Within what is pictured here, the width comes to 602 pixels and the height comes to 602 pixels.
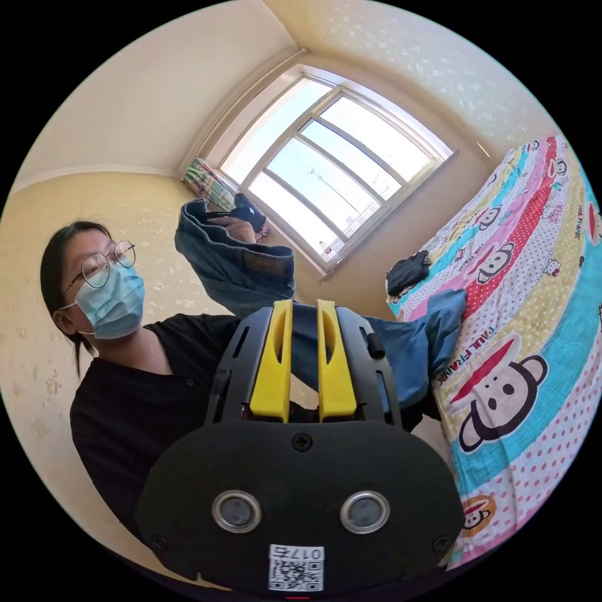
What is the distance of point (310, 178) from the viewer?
1.493 metres

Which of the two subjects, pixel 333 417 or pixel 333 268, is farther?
pixel 333 268

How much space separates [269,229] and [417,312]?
1.526m

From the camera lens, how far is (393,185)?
50.40 inches

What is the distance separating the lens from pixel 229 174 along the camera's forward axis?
171.2 cm

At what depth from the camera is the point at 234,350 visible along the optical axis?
3.17 inches

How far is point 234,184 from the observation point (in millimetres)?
1725

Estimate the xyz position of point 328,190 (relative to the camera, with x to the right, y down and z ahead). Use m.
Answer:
(0.289, -1.144, 1.482)

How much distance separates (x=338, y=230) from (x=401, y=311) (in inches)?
47.19

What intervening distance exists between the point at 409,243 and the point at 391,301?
865 mm

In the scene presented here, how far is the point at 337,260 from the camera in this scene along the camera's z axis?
155.6cm

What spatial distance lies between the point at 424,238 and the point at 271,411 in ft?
5.479

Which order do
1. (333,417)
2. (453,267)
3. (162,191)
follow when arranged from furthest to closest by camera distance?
(162,191), (453,267), (333,417)

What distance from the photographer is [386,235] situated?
1.318 m

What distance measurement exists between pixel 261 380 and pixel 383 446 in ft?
0.172

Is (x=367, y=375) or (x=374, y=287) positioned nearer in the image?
(x=367, y=375)

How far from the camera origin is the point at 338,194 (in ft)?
4.823

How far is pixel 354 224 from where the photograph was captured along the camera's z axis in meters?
1.520

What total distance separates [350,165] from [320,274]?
1142 mm

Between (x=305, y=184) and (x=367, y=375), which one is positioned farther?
(x=305, y=184)

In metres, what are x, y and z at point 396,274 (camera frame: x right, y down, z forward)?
(0.520, -0.174, 0.846)

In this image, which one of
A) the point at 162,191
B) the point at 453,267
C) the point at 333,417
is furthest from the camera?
the point at 162,191

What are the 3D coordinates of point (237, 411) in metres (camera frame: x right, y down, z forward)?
(-0.023, 0.039, 0.057)
